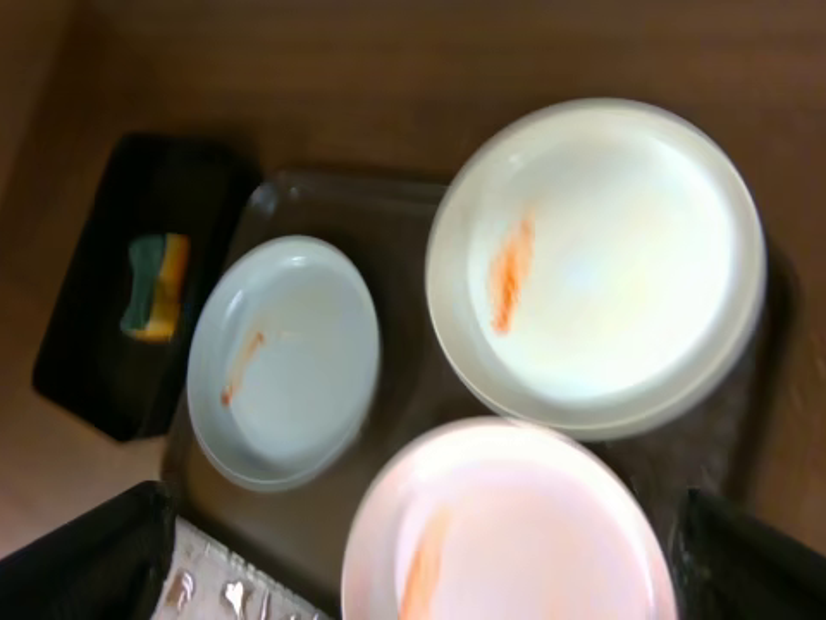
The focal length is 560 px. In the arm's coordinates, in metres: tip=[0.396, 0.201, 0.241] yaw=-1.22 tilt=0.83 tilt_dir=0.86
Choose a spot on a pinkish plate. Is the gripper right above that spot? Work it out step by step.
Pinkish plate: at (503, 526)
Going straight down, the gripper lands at: (633, 479)
Error right in the image ≈ -0.076 m
Error up in the image ≈ -0.028 m
Image right, in the arm's axes = (cos(yaw), sin(yaw)) = (cos(-1.22), sin(-1.22)) = (0.344, -0.939)
Image up, in the arm's axes = (-sin(yaw), cos(yaw)) = (0.939, 0.344)
Move = error right × image right + error up × image up = -0.076 × (0.344, -0.939) + (-0.028) × (0.939, 0.344) = (-0.052, 0.062) m
Goal = tip + move = (0.396, 0.201) + (-0.052, 0.062) = (0.344, 0.263) m
Length of the move = √((-0.052)² + 0.062²) = 0.081 m
Lined up (within 0.02 m)? 0.081 ≥ 0.02, so no
